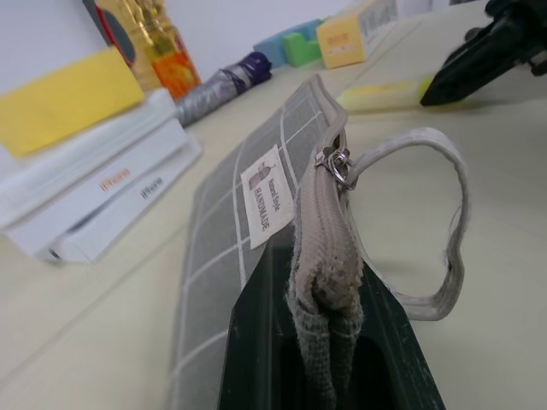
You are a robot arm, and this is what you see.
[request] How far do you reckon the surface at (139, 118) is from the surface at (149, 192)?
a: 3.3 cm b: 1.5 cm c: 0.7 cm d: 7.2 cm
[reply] d: 7.2 cm
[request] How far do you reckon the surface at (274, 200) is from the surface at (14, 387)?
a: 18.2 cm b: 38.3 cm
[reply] a: 18.2 cm
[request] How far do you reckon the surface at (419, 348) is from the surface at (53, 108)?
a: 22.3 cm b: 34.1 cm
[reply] b: 34.1 cm
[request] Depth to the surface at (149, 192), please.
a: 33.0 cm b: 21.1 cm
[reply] a: 33.0 cm
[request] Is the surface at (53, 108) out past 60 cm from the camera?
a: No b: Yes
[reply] a: No
